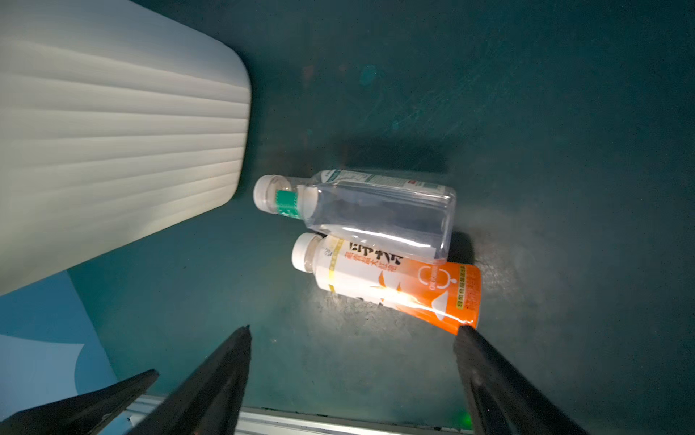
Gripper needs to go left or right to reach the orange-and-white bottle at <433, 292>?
right
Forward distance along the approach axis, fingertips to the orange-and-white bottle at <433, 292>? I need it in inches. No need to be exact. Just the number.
4
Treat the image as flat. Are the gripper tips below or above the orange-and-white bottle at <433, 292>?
below
